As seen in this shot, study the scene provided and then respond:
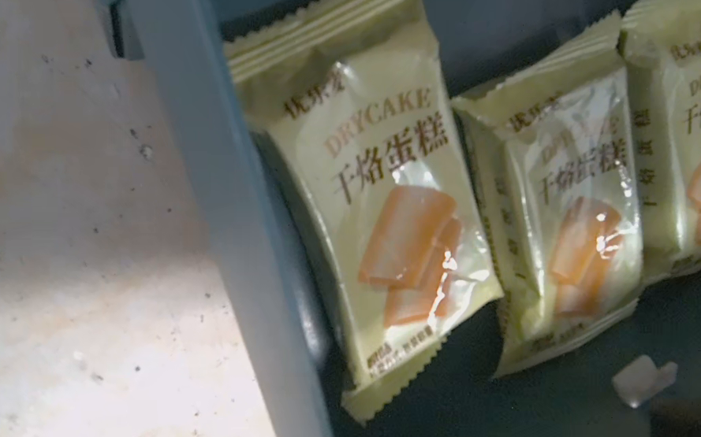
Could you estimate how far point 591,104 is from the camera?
6.31 inches

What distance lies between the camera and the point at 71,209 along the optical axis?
0.566 feet

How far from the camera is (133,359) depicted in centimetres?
18.6

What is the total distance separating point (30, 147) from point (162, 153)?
41 mm

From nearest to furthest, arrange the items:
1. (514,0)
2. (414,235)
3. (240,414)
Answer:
(414,235)
(514,0)
(240,414)

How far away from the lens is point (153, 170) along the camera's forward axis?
18.2cm

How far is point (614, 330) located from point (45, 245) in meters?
0.193

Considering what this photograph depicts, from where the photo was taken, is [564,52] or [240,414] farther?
[240,414]

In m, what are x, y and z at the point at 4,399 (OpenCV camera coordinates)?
(-0.117, 0.057, 0.170)

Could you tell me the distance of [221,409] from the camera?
0.202 meters

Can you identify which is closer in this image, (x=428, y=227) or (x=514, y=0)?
(x=428, y=227)

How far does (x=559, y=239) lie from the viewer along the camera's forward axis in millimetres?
159

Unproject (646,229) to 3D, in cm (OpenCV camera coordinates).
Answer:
(9.6, 0.4, 17.8)

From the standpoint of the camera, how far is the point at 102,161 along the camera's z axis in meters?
0.175

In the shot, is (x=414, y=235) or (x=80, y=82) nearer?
(x=414, y=235)

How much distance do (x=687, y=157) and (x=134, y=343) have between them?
0.191 meters

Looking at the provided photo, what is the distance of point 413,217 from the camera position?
145mm

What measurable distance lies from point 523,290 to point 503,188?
0.099 ft

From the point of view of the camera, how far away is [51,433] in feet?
0.582

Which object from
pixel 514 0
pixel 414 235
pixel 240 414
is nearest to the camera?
pixel 414 235

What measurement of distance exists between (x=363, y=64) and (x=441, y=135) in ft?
0.096

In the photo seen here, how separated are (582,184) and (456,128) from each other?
4.1 centimetres

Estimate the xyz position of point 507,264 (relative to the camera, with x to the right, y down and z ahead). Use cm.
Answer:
(4.6, 1.3, 16.0)
